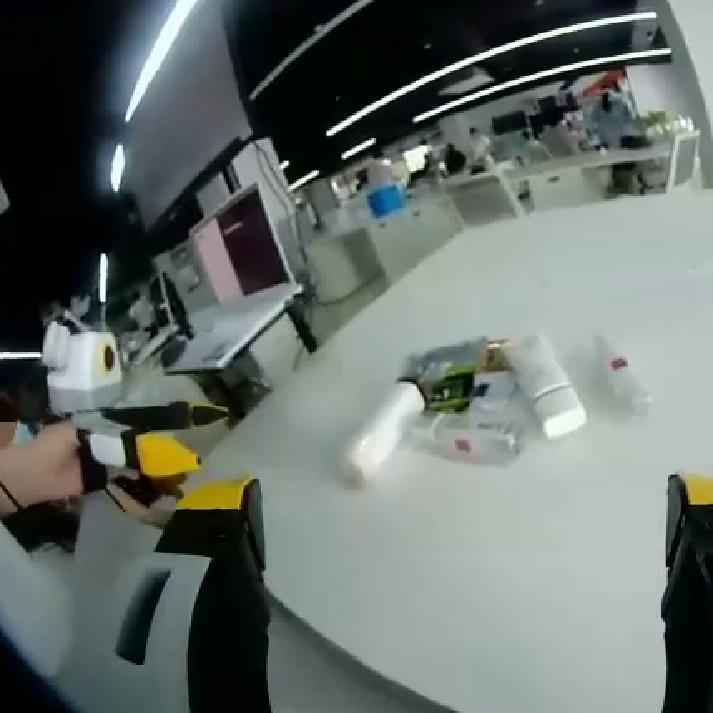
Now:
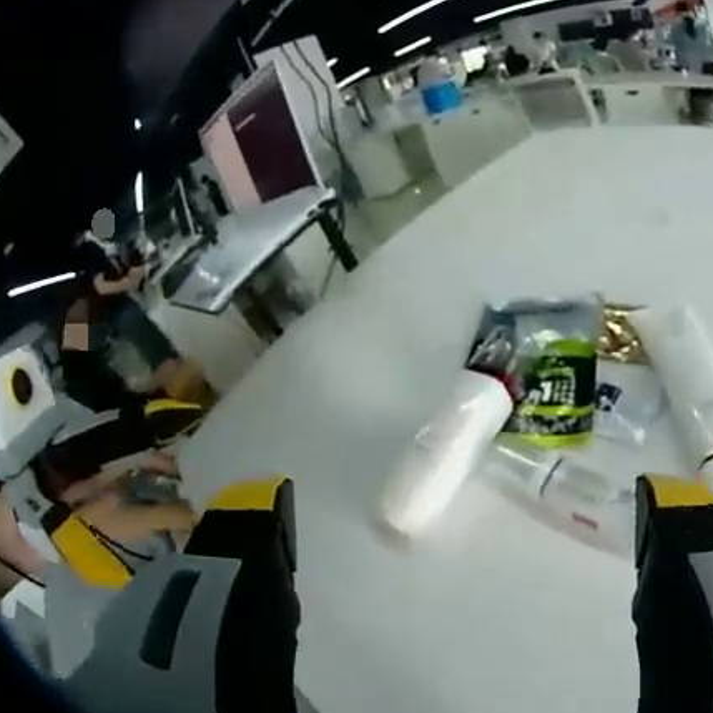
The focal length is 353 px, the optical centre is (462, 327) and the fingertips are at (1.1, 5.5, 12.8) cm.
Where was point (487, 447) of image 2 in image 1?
[410, 423]
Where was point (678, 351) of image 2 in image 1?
[526, 356]
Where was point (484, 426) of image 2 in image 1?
[405, 409]
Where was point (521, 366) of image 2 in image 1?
[429, 382]
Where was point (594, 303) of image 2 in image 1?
[480, 342]
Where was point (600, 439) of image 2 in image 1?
[476, 409]
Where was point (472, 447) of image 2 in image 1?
[398, 420]
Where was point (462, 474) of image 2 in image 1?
[395, 440]
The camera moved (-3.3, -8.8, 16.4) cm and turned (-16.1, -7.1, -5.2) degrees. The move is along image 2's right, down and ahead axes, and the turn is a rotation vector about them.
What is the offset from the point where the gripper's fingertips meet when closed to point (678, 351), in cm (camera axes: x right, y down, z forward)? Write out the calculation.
Same point in image 1: (526, 356)
Lens distortion: too large to triangulate
Depth ≈ 22.5 cm
Right of the camera ≈ 16.0 cm
Down from the camera ≈ 1.8 cm
From the fingertips = (right, down, depth) − fingertips = (16.0, 1.8, 22.5) − (1.1, 5.5, 12.8) = (14.9, -3.7, 9.7) cm
Is that point where the fingertips would close? no
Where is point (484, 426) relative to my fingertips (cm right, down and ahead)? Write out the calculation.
Same point in image 1: (405, 409)
Lens distortion: small
With the camera's turn undone = (405, 409) rotated by (16.1, 7.1, 5.2) degrees = (448, 305)
Shift in y = 305 − 426 = -121 px
Pixels from centre = 305 − 327 = -22 px
Depth = (focal length × move down − pixels from centre × move ahead) ÷ shift = (353 × (-8.8) − (-22) × 16.4) ÷ (-121) = (-3106.4 − (-360.8)) ÷ (-121) = -2745.6 ÷ (-121) = 22.7 cm
Right of the camera ≈ 1.4 cm
Down from the camera ≈ 6.6 cm
From the fingertips = (right, down, depth) − fingertips = (1.4, 6.6, 22.7) − (1.1, 5.5, 12.8) = (0.3, 1.1, 9.9) cm
Is that point where the fingertips would close? no
